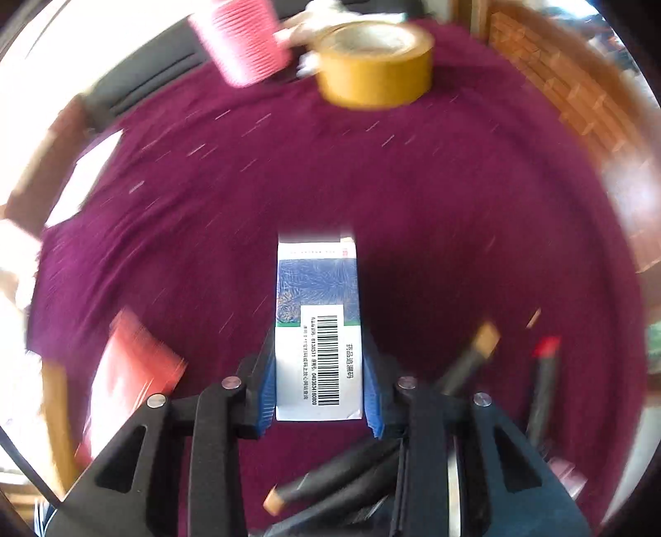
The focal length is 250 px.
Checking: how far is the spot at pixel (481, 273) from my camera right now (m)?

It's about 0.128 metres away.

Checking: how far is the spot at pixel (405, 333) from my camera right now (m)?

It's about 0.129 metres away.

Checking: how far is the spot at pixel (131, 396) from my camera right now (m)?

It's about 0.131 metres away.

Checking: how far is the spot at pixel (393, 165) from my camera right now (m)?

It's about 0.165 metres away.

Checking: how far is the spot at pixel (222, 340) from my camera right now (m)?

It's about 0.153 metres away.

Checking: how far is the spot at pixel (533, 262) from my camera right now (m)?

It's about 0.119 metres away.

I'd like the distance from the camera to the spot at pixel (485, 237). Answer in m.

Estimated at 0.133 metres.

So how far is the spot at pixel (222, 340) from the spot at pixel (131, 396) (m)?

It comes to 0.089 metres.

